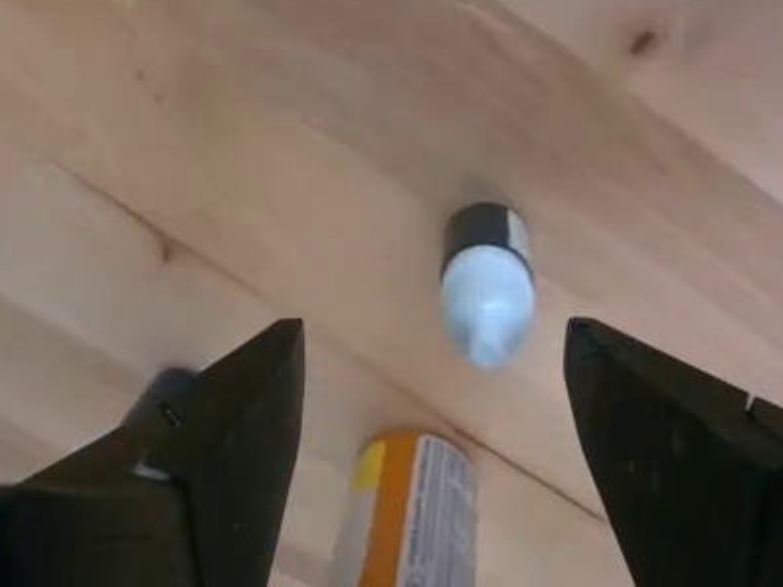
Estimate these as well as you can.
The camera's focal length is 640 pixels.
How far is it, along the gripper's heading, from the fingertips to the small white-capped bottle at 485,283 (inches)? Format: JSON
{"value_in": 0.4}

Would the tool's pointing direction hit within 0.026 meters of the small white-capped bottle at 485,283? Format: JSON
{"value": true}

